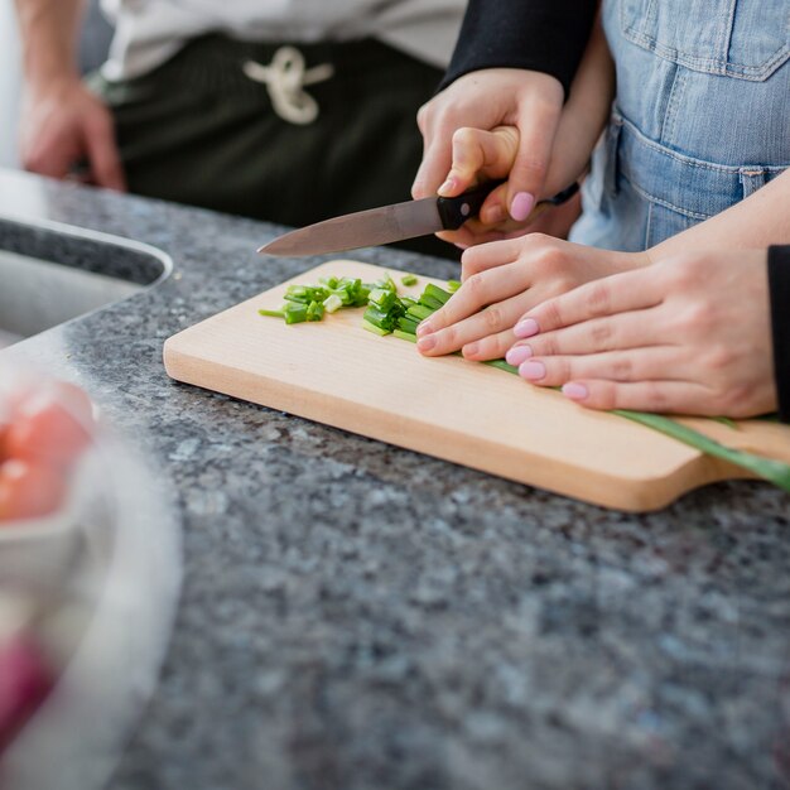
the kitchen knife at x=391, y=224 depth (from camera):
35.9 inches
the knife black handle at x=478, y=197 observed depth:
38.2 inches
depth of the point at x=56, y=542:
26.0 inches
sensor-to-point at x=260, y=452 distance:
31.4 inches
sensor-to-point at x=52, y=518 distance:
26.5 inches
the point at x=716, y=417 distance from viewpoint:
31.1 inches
